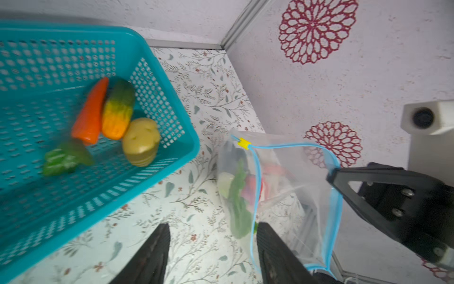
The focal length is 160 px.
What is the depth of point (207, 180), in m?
0.421
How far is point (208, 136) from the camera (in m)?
0.469
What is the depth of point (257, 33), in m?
0.612
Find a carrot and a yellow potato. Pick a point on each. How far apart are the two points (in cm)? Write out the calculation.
Carrot: pixel (92, 113), depth ≈ 28.5 cm
Yellow potato: pixel (141, 141), depth ≈ 30.0 cm
Offset across the image ≈ 9.4 cm
Depth offset = 30.0 − 28.5 = 1.5 cm
Distance = √(offset across the image² + depth offset²) = √(9.4² + 1.5²) = 9.5 cm
